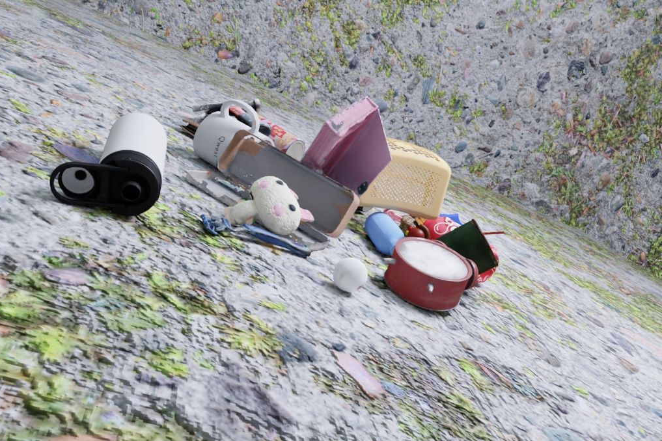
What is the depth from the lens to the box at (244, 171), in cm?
83.4
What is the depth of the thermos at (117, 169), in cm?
67.4
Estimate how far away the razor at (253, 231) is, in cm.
71.9
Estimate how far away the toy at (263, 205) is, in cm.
75.4
